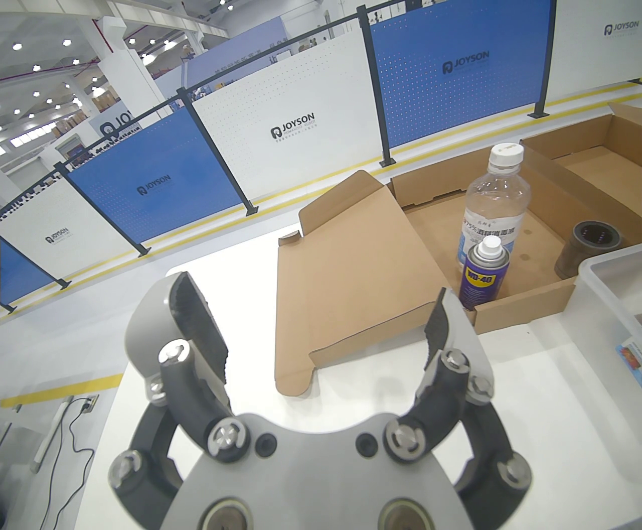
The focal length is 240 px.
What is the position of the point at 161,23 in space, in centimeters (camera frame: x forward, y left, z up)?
(235.0, 166.6, 272.2)

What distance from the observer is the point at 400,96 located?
1.975 m

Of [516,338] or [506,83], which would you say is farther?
[506,83]

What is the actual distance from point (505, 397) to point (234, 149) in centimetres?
249.4

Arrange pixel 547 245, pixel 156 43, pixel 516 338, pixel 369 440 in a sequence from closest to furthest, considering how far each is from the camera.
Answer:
pixel 369 440 → pixel 516 338 → pixel 547 245 → pixel 156 43

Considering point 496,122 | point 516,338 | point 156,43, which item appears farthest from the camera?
point 156,43

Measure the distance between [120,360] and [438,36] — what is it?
335.9cm

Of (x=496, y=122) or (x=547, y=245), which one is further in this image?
(x=496, y=122)

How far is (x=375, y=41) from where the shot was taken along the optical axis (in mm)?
1705

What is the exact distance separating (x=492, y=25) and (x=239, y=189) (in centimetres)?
247.8

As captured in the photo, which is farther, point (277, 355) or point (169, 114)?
point (169, 114)

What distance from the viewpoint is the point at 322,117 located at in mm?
2048

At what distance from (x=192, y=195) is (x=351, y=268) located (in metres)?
2.573

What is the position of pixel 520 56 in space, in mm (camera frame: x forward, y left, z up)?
(1763, -1692, 1799)

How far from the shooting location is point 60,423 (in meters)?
1.444

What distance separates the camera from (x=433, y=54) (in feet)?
5.799

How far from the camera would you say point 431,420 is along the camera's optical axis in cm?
6.5

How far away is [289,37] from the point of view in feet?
6.947

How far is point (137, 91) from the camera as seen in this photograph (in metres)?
2.459

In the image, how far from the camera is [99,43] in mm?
2158

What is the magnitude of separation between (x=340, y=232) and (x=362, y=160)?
2.196 meters

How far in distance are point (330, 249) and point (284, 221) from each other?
181.0cm

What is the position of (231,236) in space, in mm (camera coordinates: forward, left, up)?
(2326, 803, 373)
